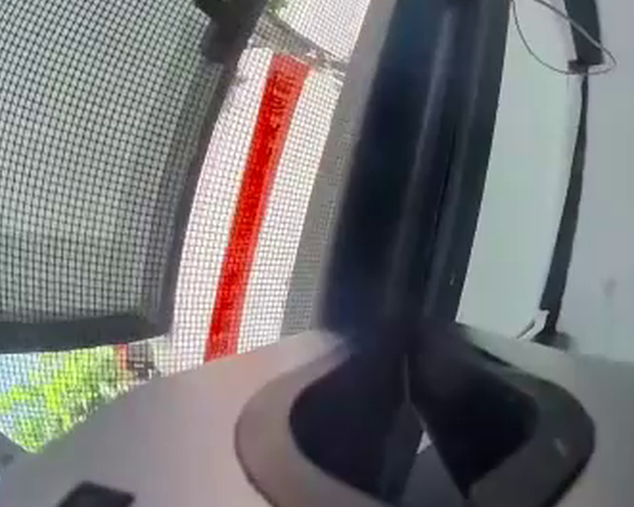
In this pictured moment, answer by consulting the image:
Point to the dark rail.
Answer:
(393, 238)

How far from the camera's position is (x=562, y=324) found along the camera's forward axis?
650mm

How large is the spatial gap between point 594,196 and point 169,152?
0.96 meters

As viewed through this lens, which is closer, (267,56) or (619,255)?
(267,56)

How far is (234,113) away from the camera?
347mm

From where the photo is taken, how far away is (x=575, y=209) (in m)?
0.60

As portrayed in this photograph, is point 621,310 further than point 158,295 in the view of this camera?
Yes

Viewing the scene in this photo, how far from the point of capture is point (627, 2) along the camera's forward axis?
0.24 m

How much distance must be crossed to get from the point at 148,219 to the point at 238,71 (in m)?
0.21

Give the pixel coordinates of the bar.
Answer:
(414, 159)

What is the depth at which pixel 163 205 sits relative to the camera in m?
0.35

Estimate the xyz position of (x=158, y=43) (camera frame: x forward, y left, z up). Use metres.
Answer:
(0.273, 0.198, 0.217)

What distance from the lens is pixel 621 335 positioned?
52.1 centimetres

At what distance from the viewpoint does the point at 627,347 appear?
508 millimetres

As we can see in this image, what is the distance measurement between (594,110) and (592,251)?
0.44 m

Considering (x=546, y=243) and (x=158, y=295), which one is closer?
(x=158, y=295)

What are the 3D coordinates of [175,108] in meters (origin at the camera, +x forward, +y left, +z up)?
(0.322, 0.179, 0.160)

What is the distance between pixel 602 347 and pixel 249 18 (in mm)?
1068

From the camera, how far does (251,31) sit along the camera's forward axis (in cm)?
31.2
